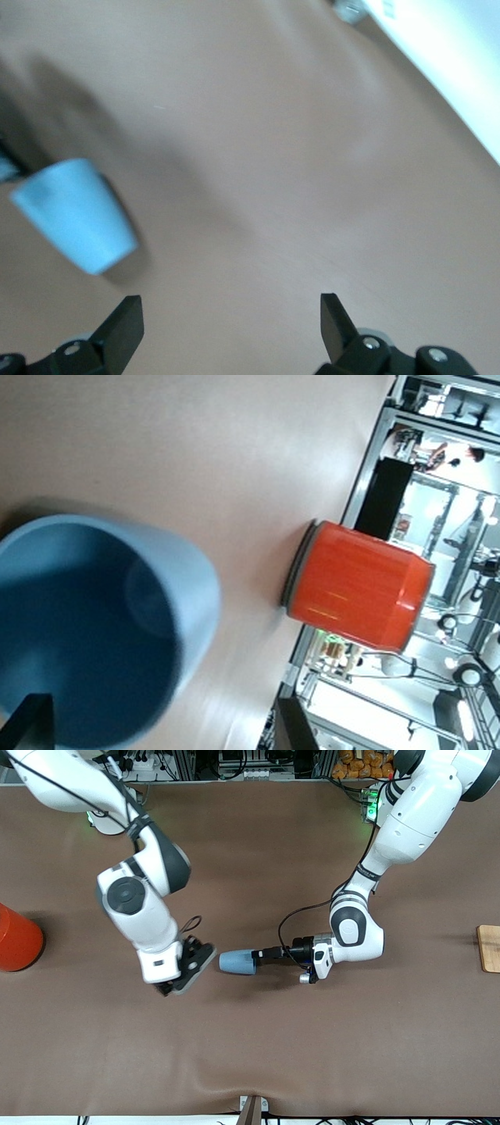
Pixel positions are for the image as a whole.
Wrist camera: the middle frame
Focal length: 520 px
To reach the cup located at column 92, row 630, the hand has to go left.
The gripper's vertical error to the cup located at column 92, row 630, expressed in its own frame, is 0.014m up.
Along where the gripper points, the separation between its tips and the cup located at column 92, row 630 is 0.076m.
